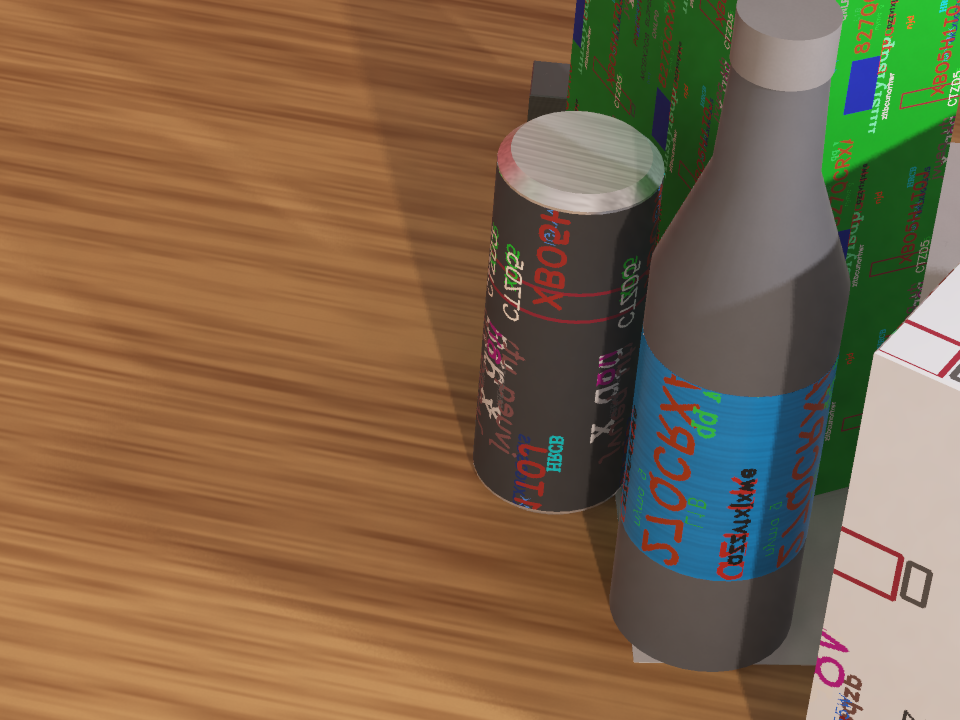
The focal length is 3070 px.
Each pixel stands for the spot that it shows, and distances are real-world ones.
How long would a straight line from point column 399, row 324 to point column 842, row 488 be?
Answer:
My estimate is 17.3 centimetres.
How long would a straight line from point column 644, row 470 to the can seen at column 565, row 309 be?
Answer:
My estimate is 6.2 centimetres.
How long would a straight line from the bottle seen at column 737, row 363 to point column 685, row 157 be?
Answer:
My estimate is 13.9 centimetres.
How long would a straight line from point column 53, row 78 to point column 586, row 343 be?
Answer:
My estimate is 32.7 centimetres.
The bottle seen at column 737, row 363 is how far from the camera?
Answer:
Depth: 90.0 centimetres.
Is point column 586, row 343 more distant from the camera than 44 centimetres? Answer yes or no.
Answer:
yes
